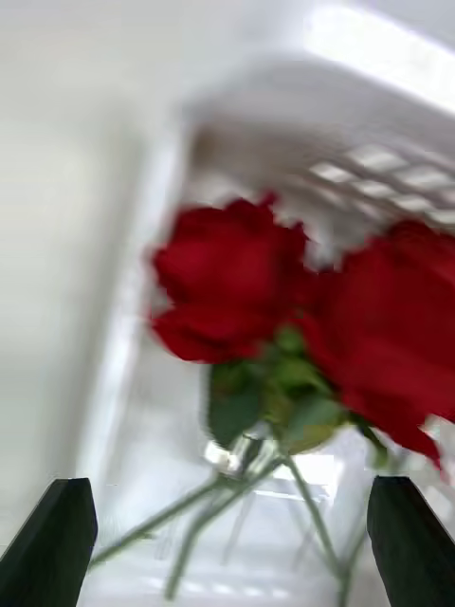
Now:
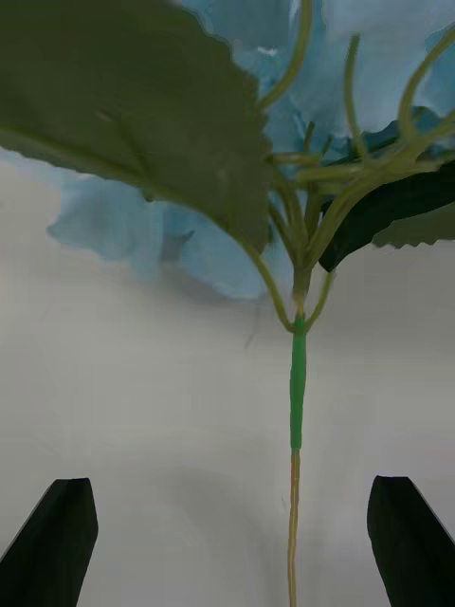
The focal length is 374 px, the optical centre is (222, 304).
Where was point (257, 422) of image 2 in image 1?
out of view
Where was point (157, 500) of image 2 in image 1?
out of view
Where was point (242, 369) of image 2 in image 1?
out of view
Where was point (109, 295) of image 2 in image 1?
out of view
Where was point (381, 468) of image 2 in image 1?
out of view
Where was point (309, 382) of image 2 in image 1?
out of view
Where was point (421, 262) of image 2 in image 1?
out of view
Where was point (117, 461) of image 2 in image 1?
out of view
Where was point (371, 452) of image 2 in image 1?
out of view
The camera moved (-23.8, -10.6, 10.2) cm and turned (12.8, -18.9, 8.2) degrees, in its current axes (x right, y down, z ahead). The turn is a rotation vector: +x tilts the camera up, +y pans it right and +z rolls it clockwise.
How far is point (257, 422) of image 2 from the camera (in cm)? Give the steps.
In image 1: out of view, so can't triangulate
Depth by eye ≈ 15.7 cm
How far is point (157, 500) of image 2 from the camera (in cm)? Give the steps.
In image 1: out of view, so can't triangulate
Depth by eye ≈ 16.6 cm
